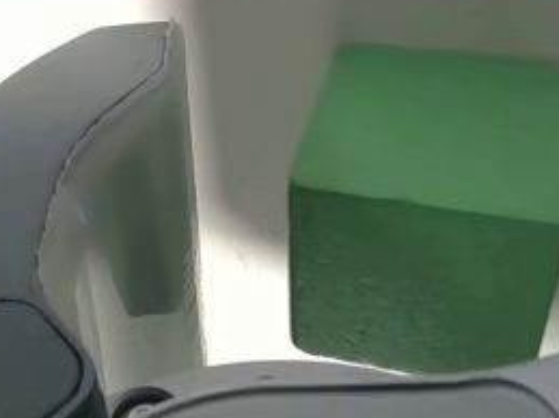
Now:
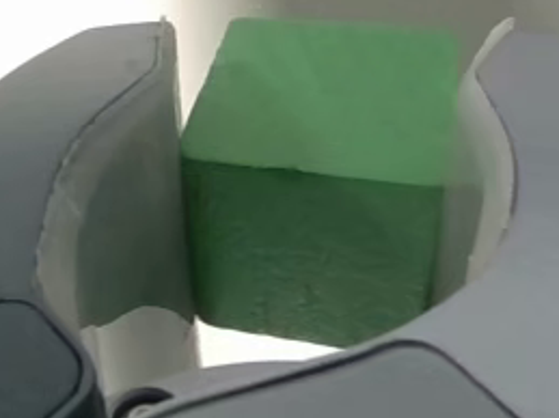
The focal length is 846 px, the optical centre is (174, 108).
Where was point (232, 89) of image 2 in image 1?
moved
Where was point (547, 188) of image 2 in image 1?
moved
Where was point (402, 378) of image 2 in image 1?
on the gripper
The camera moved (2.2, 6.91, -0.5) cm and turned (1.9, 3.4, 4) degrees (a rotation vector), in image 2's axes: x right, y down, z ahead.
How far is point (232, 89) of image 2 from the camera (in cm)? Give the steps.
Same point in image 1: it moved, so can't triangulate
Depth ≈ 12.6 cm
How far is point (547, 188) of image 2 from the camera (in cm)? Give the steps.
Same point in image 1: it moved, so can't triangulate
Depth ≈ 7.5 cm
